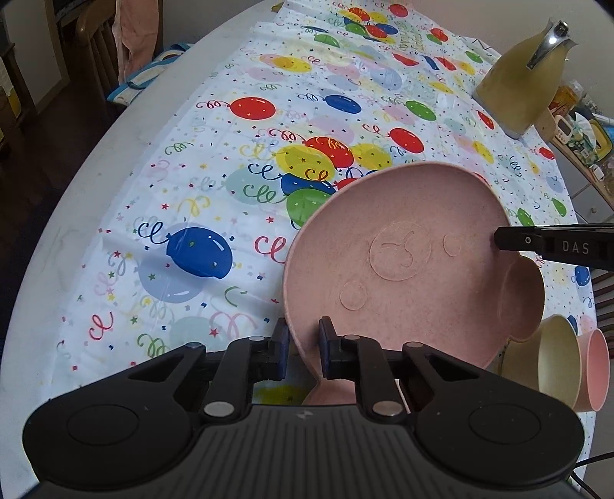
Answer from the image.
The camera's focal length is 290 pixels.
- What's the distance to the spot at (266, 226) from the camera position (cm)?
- 22.5 centimeters.
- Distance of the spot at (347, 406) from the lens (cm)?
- 6.1 centimeters.
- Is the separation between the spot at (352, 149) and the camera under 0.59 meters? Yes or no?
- Yes.
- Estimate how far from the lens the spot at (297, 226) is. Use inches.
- 9.1 inches.
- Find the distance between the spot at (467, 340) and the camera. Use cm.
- 18.9 centimeters.
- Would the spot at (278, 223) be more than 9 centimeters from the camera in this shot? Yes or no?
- Yes.
